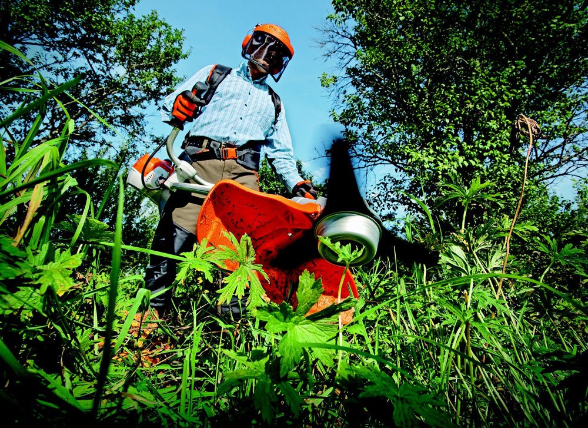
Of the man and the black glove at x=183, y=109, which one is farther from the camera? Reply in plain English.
The man, by depth.
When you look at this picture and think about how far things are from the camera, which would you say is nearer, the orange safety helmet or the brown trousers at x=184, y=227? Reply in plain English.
The brown trousers, by the look of it.
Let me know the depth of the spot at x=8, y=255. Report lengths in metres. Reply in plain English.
Maybe 0.61 m.
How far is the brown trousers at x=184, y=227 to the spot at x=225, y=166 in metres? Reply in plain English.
Just about 0.36 m.
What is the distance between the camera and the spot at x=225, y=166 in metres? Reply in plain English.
Roughly 1.69 m.
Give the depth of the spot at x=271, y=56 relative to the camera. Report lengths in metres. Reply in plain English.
Roughly 1.94 m.
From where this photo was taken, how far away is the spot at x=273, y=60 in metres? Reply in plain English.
About 1.95 m from the camera.
